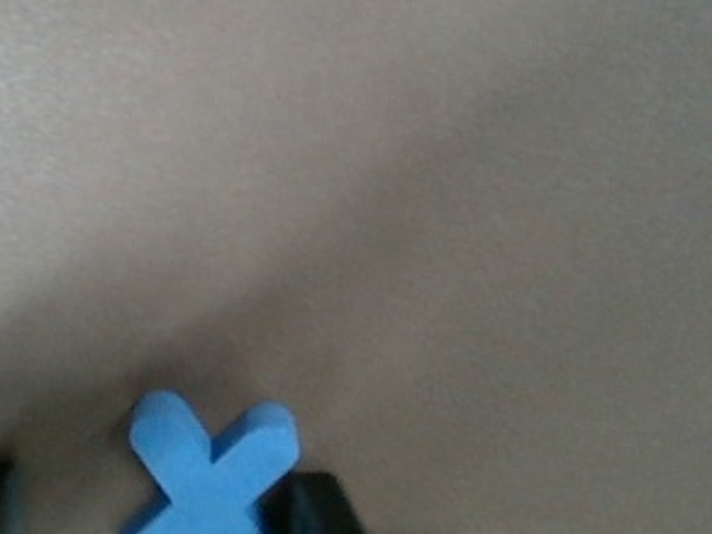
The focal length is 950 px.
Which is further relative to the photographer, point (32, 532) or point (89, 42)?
point (32, 532)

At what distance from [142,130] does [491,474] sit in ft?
0.257

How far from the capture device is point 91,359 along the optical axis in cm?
14.7

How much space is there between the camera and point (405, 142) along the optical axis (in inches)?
5.59

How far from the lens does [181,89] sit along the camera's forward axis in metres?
0.136

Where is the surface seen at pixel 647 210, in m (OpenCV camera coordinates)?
(0.043, -0.009, 0.149)

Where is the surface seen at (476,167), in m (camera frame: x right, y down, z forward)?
(0.018, -0.015, 0.144)

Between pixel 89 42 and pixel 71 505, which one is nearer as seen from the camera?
pixel 89 42

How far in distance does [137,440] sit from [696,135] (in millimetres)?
95

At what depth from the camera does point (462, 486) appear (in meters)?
0.160

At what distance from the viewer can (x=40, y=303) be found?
0.143 meters

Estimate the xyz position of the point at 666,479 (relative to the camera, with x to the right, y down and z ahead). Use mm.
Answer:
(49, 34, 164)

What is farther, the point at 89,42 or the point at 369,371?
the point at 369,371

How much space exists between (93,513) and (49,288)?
39mm

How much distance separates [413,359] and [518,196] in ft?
0.099

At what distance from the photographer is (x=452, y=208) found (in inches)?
5.74

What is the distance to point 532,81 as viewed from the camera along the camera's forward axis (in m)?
0.141

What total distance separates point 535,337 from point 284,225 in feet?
0.141

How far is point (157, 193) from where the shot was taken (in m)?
0.140

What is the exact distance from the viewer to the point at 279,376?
0.496ft

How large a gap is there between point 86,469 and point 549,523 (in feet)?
0.249
